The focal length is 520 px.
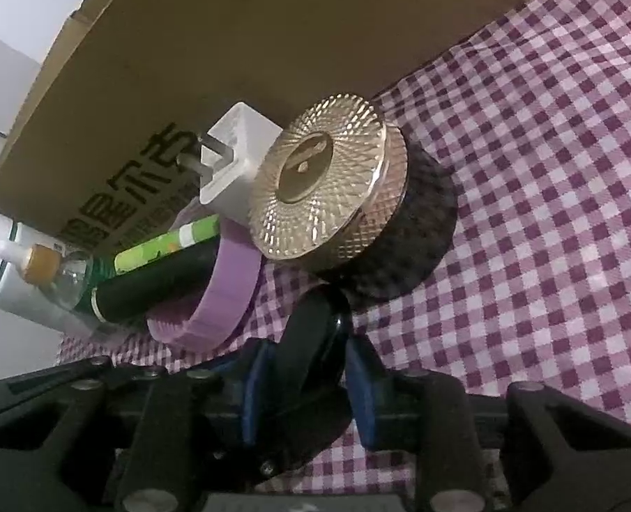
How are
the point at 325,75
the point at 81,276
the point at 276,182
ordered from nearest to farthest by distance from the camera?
1. the point at 276,182
2. the point at 325,75
3. the point at 81,276

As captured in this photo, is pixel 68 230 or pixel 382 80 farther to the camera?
pixel 68 230

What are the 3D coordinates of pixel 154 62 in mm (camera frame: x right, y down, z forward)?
(-69, -83, 208)

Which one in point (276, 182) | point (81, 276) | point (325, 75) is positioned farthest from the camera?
point (81, 276)

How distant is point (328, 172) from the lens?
16.1 centimetres

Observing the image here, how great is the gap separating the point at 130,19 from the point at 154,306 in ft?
0.408

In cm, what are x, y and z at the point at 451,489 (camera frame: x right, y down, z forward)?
(1.8, 3.1, 6.3)

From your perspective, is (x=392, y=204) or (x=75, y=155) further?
(x=75, y=155)

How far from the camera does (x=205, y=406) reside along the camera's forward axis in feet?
0.319

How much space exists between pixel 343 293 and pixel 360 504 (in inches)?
4.11

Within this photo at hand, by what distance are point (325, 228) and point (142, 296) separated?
0.107m

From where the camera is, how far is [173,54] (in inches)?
8.05

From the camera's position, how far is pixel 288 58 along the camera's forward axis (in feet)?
0.688

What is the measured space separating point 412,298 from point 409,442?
7.4 centimetres

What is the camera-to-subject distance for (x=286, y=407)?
0.133m

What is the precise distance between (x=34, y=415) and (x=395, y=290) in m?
0.118

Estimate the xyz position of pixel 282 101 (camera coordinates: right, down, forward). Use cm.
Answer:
(-1.5, -6.9, 22.8)

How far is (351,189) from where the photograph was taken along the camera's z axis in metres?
0.152

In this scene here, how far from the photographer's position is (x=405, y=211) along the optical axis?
5.98 inches

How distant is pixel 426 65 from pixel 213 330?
0.472 ft

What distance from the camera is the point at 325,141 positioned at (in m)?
0.168

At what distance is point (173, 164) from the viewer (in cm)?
26.3

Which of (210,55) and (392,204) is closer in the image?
(392,204)
